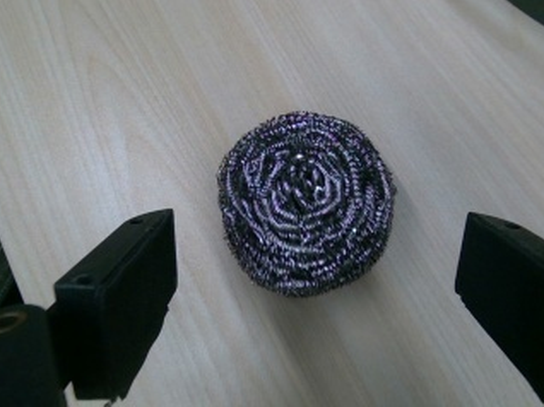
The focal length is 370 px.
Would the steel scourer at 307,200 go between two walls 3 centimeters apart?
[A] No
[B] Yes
A
